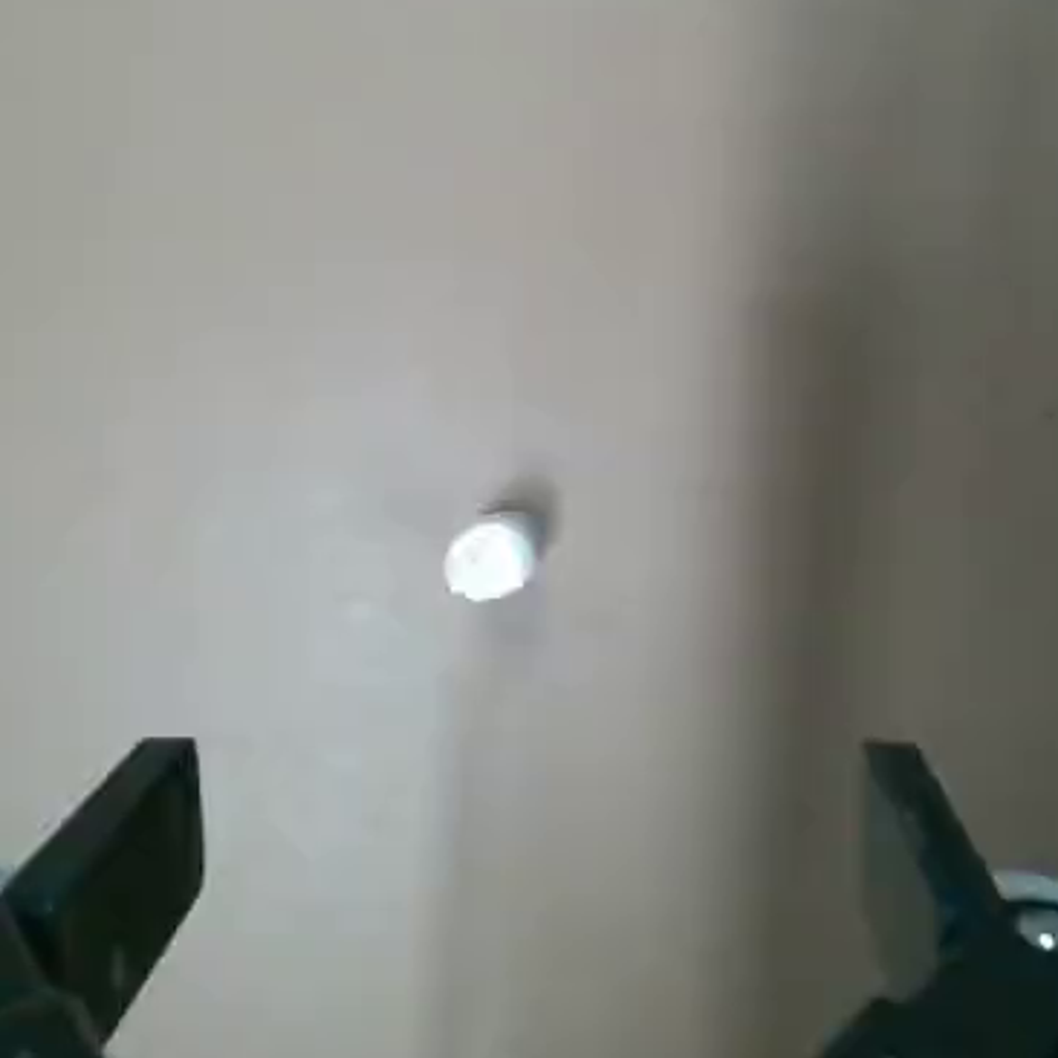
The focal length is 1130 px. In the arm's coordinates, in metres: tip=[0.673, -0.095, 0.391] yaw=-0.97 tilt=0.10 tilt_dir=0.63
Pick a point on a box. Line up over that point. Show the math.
Box: pixel (492, 562)
Spot straight below the gripper: (597, 473)
Error right in the image ≈ -0.045 m
Error up in the image ≈ -0.034 m
Image right, in the arm's axes = (cos(yaw), sin(yaw)) = (cos(-0.97), sin(-0.97)) = (0.565, -0.825)
Image up, in the arm's axes = (-sin(yaw), cos(yaw)) = (0.825, 0.565)
Move = error right * image right + error up * image up = -0.045 * (0.565, -0.825) + (-0.034) * (0.825, 0.565) = (-0.053, 0.018) m
Goal = tip + move = (0.673, -0.095) + (-0.053, 0.018) = (0.620, -0.077) m
Length of the move = sqrt((-0.053)^2 + 0.018^2) = 0.056 m
Lined up before the move (within 0.02 m)? 0.056 >= 0.02, so no
